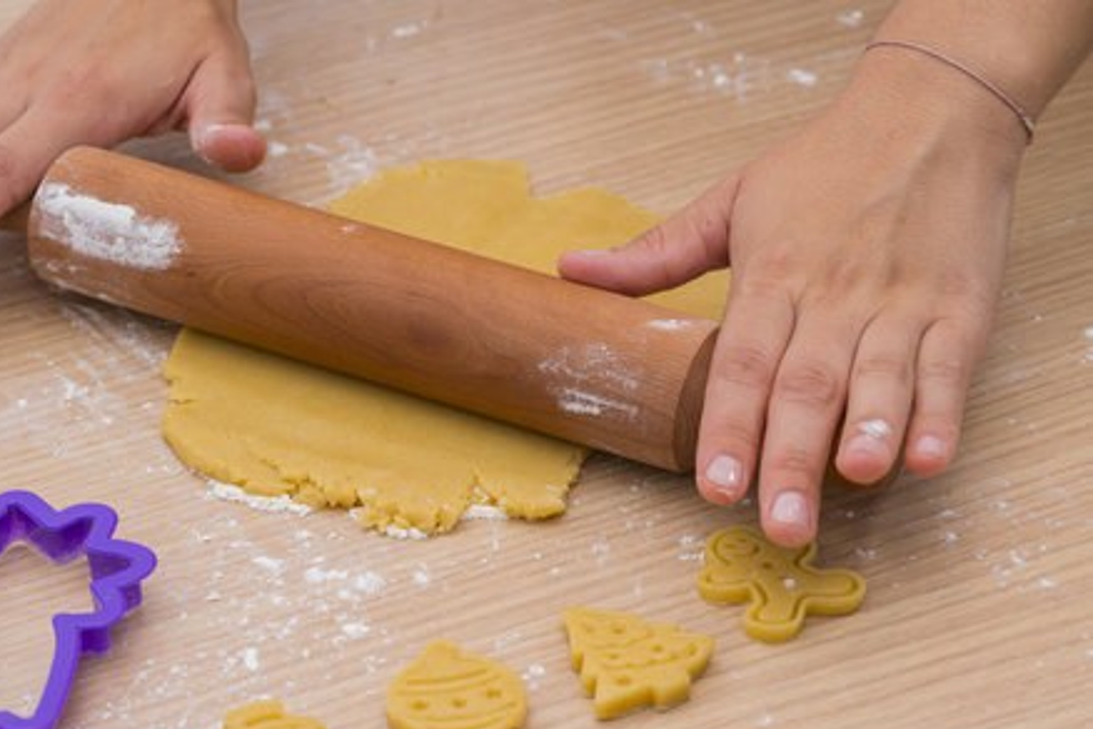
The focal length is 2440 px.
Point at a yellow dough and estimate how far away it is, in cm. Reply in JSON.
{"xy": [383, 423], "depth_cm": 76.3}
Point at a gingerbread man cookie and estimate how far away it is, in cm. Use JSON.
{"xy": [774, 582], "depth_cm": 70.4}
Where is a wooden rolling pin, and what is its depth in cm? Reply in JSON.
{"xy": [378, 303], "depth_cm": 74.8}
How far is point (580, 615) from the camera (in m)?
0.694
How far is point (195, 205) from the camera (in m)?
0.775
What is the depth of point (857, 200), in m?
0.741
